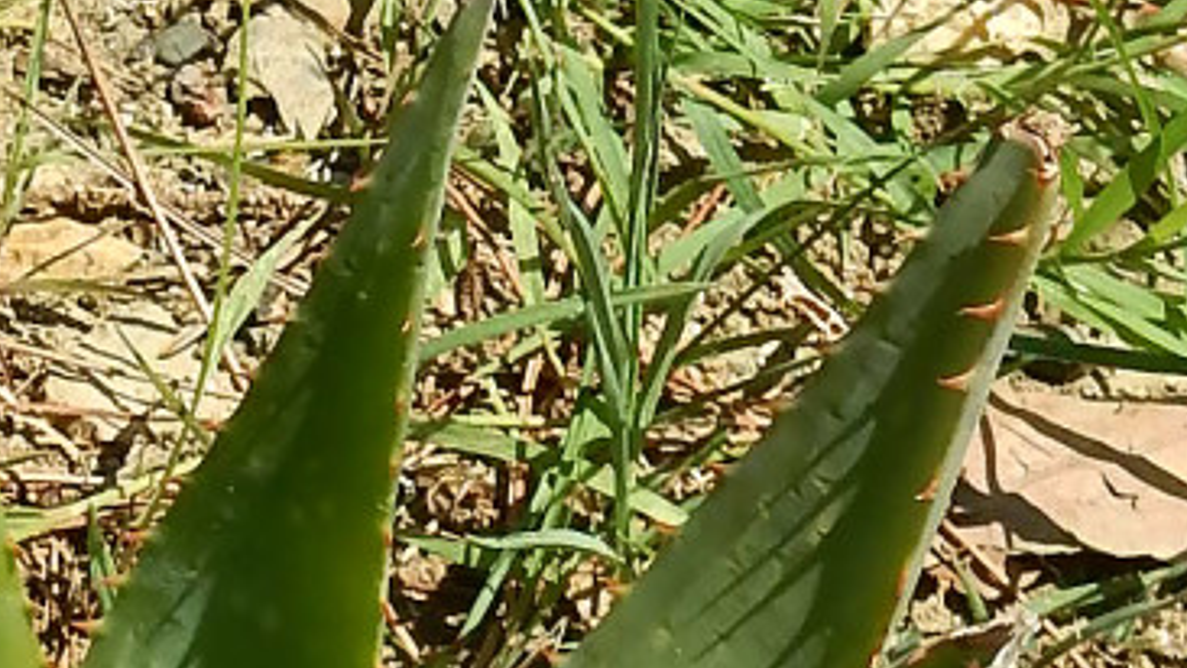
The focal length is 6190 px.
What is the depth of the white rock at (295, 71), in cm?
142.8
